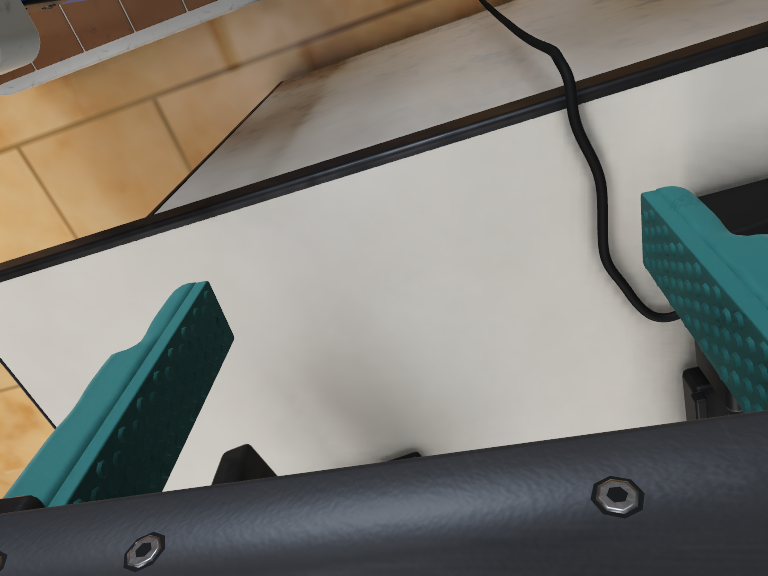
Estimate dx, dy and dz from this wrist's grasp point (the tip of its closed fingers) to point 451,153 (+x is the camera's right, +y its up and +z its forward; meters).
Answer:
(0.031, 0.075, 0.190)

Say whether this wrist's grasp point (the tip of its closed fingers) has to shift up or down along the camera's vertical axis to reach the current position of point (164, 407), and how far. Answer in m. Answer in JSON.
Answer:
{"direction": "down", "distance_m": 0.030}

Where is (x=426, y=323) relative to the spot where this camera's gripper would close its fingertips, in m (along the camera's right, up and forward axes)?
(0.020, -0.029, 0.251)

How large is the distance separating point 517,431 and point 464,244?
0.549ft

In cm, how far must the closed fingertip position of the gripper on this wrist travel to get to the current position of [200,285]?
5.8

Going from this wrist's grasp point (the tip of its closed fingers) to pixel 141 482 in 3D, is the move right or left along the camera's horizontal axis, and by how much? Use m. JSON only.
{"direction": "left", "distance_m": 0.056}

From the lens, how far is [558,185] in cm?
34.9

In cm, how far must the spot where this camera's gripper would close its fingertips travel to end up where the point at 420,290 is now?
23.8

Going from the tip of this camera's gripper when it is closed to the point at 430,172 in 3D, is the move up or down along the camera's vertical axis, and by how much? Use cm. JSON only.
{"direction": "up", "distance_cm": 6.5}

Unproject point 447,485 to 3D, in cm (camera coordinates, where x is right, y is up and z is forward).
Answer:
(0.7, -2.1, 6.2)

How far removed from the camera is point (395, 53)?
86.7 centimetres

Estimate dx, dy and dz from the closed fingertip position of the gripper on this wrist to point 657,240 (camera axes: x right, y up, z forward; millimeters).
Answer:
(53, 6, -21)

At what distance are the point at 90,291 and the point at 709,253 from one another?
394 millimetres

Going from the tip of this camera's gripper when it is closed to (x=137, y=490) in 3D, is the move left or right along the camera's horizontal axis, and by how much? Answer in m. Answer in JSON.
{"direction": "left", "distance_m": 0.056}

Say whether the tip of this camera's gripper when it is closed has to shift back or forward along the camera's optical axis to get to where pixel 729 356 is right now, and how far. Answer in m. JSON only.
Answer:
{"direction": "back", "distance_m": 0.050}

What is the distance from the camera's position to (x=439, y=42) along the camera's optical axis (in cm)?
82.0

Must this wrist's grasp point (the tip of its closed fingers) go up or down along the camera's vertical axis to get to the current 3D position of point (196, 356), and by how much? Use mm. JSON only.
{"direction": "down", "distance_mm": 21}

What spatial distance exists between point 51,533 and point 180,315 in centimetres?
7.6

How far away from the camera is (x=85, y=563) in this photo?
0.214ft

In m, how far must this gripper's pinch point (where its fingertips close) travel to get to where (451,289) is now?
0.239
